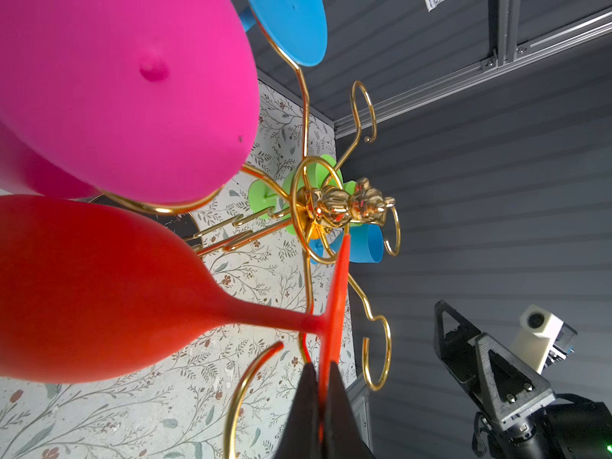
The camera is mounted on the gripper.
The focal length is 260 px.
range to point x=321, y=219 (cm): 16
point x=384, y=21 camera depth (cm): 49
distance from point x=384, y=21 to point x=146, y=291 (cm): 59
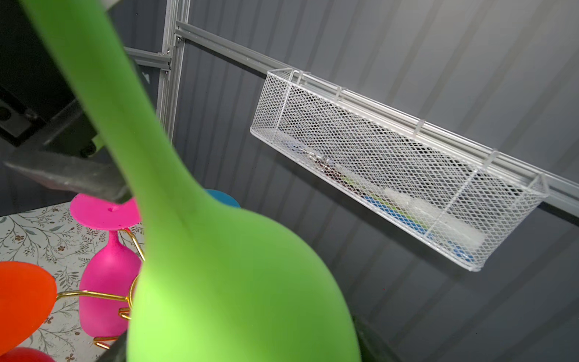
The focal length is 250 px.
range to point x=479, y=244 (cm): 34
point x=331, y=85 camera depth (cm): 48
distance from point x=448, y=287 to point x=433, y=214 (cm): 18
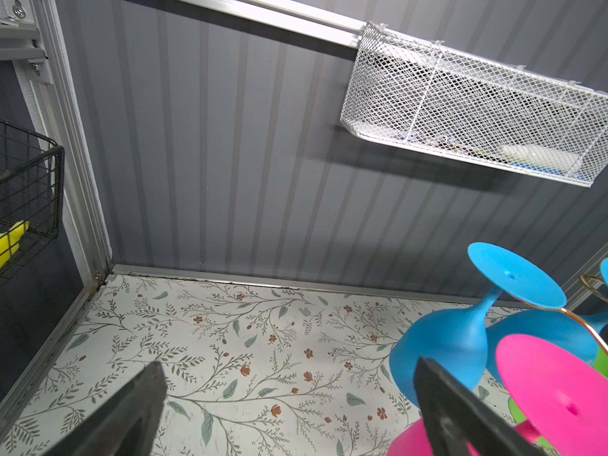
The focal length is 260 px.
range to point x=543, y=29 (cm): 40
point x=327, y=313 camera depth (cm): 55
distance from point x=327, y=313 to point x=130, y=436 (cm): 50
